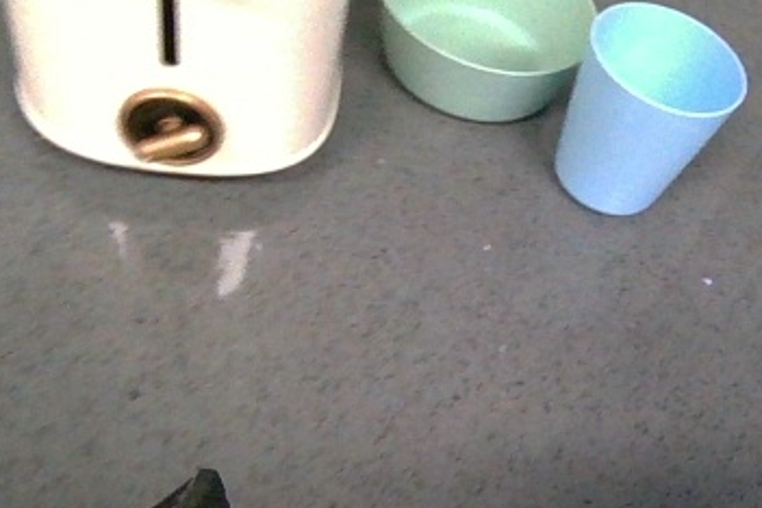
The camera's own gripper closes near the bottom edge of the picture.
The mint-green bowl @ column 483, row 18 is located 44.6 cm from the end effector's fingertips.
